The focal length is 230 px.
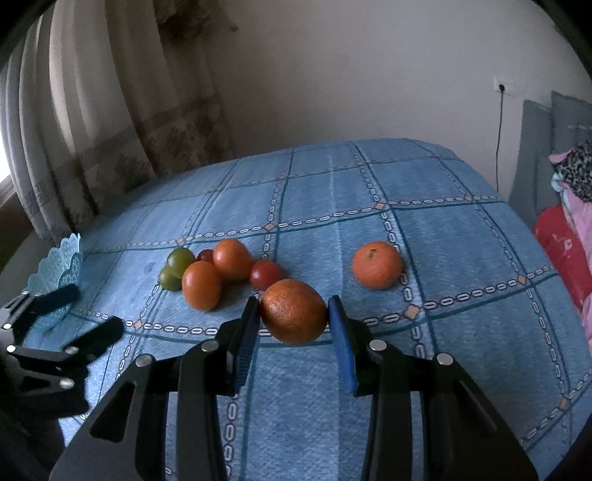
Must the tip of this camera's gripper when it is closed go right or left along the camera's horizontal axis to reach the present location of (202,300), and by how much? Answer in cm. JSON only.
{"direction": "left", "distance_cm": 7.7}

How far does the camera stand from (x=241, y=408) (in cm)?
12.2

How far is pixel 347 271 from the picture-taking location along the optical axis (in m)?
0.191

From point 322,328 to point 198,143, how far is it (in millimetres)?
1035

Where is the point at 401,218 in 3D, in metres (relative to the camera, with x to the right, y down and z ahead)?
(0.112, -0.028, 0.219)

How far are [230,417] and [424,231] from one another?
231 mm

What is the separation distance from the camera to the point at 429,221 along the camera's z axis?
8.16 inches

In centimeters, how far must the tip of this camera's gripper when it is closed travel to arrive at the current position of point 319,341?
4.3

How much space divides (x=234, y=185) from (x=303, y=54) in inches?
34.35

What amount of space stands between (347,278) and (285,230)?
0.097 m

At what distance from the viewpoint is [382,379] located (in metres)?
0.057

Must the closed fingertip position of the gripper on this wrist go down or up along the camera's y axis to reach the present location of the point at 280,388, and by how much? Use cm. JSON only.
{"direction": "down", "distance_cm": 6.0}

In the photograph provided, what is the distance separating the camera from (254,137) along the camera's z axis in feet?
3.500

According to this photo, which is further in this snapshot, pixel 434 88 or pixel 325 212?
pixel 434 88

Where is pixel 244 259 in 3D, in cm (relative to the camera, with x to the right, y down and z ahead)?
(-4.1, 1.3, 18.9)

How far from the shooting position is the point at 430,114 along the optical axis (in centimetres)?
83.8

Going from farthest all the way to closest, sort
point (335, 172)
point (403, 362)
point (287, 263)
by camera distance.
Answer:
point (335, 172) → point (287, 263) → point (403, 362)

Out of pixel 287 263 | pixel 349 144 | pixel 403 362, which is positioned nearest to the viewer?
pixel 403 362

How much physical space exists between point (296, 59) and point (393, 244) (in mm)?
1033

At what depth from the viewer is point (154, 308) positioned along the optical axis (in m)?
0.200

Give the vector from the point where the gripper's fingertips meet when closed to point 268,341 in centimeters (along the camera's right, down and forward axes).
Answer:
(-2.1, 3.6, 3.1)

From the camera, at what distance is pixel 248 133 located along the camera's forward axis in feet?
3.459

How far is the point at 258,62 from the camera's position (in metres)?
0.806

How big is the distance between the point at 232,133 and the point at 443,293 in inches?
46.41

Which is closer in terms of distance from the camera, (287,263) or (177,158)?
(287,263)

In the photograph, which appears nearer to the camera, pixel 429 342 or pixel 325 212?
pixel 429 342

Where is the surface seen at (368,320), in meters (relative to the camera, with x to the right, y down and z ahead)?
(0.054, 0.056, 0.153)
